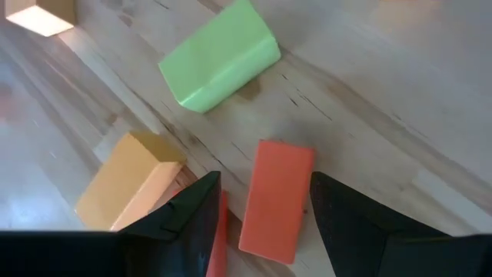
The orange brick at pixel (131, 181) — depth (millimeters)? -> 139 mm
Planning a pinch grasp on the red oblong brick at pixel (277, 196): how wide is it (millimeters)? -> 28 mm
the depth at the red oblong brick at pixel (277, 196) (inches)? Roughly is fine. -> 5 in
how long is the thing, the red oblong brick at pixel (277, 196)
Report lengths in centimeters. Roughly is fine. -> 6 cm
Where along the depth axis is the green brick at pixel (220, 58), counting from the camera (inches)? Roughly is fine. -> 5 in
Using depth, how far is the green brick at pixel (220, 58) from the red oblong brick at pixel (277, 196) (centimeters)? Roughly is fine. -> 8 cm
